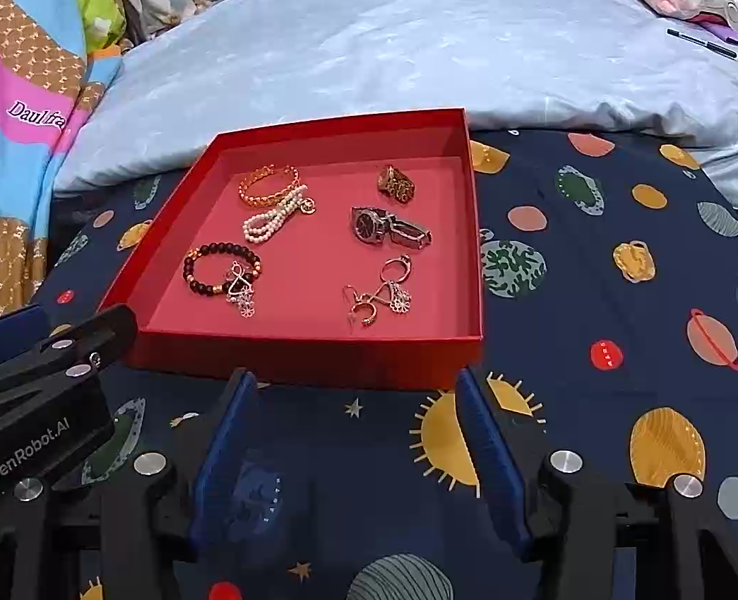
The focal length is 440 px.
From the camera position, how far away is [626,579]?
0.491 feet

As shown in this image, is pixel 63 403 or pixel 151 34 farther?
pixel 151 34

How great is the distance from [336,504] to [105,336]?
0.452 ft

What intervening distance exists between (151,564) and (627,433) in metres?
0.226

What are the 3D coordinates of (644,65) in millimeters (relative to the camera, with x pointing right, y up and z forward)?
(360, 293, 422)

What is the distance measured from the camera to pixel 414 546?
7.29 inches

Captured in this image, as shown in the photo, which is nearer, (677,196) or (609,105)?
(677,196)

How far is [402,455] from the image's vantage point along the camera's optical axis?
0.707 feet

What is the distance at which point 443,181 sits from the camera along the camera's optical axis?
0.357 meters

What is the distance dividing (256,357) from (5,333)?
0.132m

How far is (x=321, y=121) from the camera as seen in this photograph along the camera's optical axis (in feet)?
1.213

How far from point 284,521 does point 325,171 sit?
0.997 feet

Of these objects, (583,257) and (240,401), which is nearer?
(240,401)

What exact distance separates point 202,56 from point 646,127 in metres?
0.692

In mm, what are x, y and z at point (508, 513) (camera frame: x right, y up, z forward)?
(26, -40, 73)

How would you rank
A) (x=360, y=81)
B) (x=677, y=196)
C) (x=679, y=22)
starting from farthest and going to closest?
(x=679, y=22), (x=360, y=81), (x=677, y=196)

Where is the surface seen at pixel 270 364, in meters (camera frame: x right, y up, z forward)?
(-0.053, -0.036, 0.234)

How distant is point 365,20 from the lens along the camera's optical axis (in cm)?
62.4

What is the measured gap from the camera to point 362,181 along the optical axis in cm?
37.7

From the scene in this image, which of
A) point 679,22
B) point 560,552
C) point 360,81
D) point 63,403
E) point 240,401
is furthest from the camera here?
point 679,22

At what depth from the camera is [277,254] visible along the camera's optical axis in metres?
0.332

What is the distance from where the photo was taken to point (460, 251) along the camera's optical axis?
11.86 inches

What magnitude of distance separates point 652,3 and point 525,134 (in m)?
0.647
